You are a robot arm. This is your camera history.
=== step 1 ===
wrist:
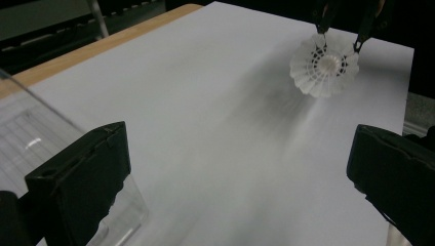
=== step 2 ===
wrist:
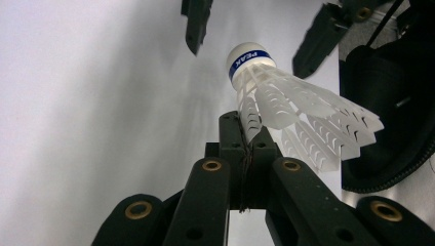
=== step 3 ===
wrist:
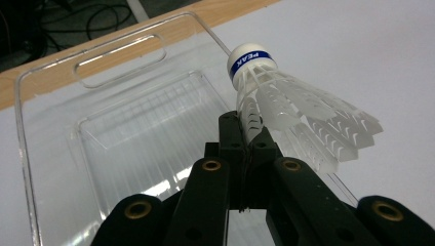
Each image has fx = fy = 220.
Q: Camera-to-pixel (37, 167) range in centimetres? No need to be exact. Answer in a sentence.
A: Pixel (37, 167) sits 21 centimetres from the camera.
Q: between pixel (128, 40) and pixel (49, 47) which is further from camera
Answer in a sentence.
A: Checking pixel (128, 40) against pixel (49, 47), the farther from the camera turns out to be pixel (49, 47).
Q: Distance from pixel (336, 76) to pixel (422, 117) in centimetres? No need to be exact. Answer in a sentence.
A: The distance separating pixel (422, 117) and pixel (336, 76) is roughly 9 centimetres.
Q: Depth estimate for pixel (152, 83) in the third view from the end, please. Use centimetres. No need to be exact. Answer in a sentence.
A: From the look of it, pixel (152, 83) in the third view from the end is 36 centimetres from the camera.
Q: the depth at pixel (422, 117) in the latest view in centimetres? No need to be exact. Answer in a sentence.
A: From the lens, pixel (422, 117) in the latest view is about 23 centimetres away.
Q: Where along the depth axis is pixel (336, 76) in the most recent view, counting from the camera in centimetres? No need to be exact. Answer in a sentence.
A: The z-distance from the camera to pixel (336, 76) in the most recent view is 26 centimetres.
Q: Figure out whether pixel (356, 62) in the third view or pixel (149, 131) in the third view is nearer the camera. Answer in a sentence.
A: Checking pixel (149, 131) in the third view against pixel (356, 62) in the third view, the one with less depth is pixel (149, 131) in the third view.
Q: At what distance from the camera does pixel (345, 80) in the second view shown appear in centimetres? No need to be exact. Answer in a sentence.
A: The distance between the lens and pixel (345, 80) in the second view shown is 25 centimetres.
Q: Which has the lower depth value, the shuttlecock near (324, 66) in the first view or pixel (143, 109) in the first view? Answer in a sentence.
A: For the shuttlecock near (324, 66) in the first view versus pixel (143, 109) in the first view, closer to the camera is the shuttlecock near (324, 66) in the first view.
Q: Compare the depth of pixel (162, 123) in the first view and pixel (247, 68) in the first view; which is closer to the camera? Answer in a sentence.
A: Pixel (162, 123) in the first view and pixel (247, 68) in the first view differ in depth, and the closer of them is pixel (162, 123) in the first view.
